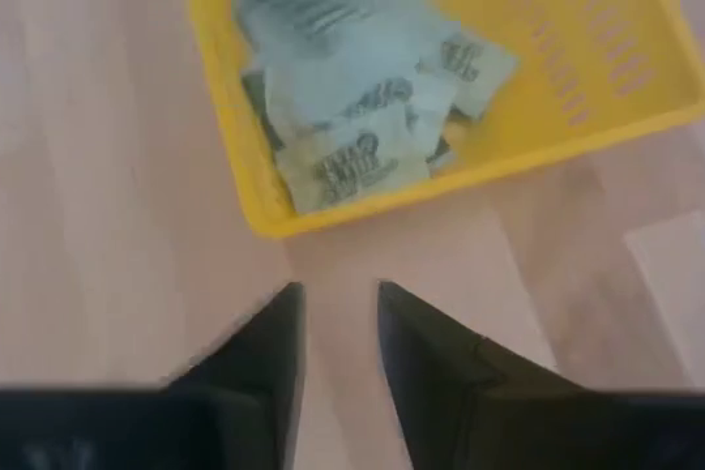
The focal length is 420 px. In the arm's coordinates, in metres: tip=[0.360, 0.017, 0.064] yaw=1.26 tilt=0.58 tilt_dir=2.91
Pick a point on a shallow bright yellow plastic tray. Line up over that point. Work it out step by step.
Shallow bright yellow plastic tray: at (609, 85)
Where the gripper would land: (326, 313)
Error right in the picture ≈ 0.107 m
Error up in the picture ≈ 0.084 m
Picture right, in the arm's axes = (cos(yaw), sin(yaw)) = (cos(1.26), sin(1.26)) = (0.306, 0.952)
Picture up, in the arm's axes = (-sin(yaw), cos(yaw)) = (-0.952, 0.306)
Move = error right × picture right + error up × picture up = 0.107 × (0.306, 0.952) + 0.084 × (-0.952, 0.306) = (-0.047, 0.128) m
Target = tip + move = (0.360, 0.017) + (-0.047, 0.128) = (0.313, 0.145) m
Distance to move = √((-0.047)² + 0.128²) = 0.136 m
Lined up to begin with (within 0.02 m)? 0.136 ≥ 0.02, so no
